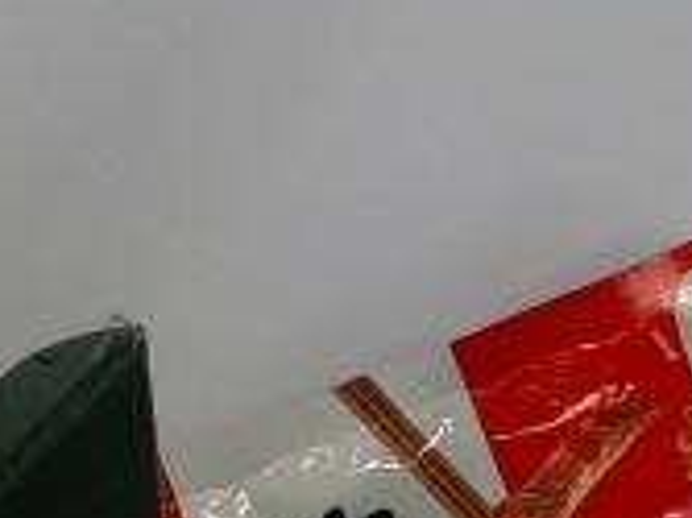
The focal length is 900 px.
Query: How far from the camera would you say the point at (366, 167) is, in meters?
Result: Looks like 0.199 meters.
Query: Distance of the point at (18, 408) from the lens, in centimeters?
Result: Maybe 8.0 centimeters.
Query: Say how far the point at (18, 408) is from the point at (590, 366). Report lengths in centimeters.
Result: Best guess: 10.7 centimeters.
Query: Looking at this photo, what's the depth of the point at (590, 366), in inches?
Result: Its depth is about 6.3 inches.
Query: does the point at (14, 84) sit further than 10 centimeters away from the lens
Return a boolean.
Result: true
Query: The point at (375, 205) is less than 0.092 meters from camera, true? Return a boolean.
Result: false
